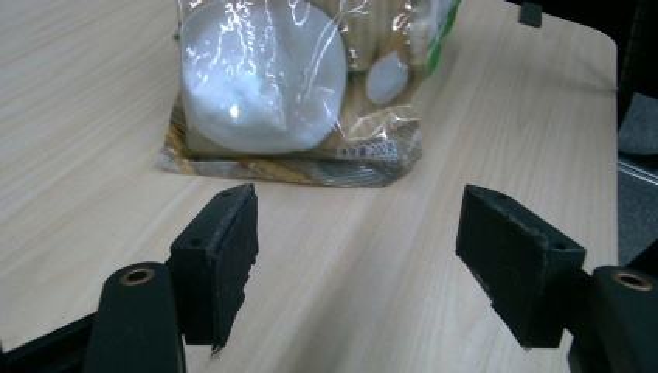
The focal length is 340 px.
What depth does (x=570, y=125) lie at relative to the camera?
0.814 ft

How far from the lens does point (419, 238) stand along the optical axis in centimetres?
18.3

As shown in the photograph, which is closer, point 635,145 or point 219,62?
point 219,62

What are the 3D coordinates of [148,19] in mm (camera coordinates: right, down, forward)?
(-152, -140, 280)

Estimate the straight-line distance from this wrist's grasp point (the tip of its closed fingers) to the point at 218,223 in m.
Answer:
0.050

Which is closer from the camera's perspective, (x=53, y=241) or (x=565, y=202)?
(x=53, y=241)

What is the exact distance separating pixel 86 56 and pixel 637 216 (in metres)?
1.357

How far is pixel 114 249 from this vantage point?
16.6cm

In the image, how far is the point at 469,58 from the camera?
0.287 meters

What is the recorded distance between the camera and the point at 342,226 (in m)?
0.184

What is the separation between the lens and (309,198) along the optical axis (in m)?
0.193

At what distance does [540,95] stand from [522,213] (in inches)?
9.17

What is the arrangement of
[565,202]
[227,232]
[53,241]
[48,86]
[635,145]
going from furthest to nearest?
[635,145]
[48,86]
[565,202]
[53,241]
[227,232]

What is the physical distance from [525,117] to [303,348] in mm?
224

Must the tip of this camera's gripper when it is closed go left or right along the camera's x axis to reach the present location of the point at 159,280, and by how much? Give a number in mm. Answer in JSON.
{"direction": "left", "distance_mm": 42}

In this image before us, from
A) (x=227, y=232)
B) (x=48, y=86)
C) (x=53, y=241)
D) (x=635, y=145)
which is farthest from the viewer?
(x=635, y=145)

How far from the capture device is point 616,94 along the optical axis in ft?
0.970

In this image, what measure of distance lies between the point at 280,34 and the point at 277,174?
0.078 m

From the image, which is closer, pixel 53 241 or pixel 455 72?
pixel 53 241

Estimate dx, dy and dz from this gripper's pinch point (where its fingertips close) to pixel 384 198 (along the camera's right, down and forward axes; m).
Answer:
(0.022, -0.001, 0.083)

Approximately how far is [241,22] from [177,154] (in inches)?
3.24

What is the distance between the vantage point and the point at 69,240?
166 mm

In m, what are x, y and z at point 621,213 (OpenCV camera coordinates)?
(0.885, 0.082, 1.011)

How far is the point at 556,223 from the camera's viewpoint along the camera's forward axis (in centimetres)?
19.6

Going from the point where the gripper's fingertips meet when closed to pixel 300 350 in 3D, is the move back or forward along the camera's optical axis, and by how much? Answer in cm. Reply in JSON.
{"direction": "forward", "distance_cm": 3.3}

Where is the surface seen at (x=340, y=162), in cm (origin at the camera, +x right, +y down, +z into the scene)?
(0.6, -1.4, 19.2)

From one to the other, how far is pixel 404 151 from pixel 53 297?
18.7 cm
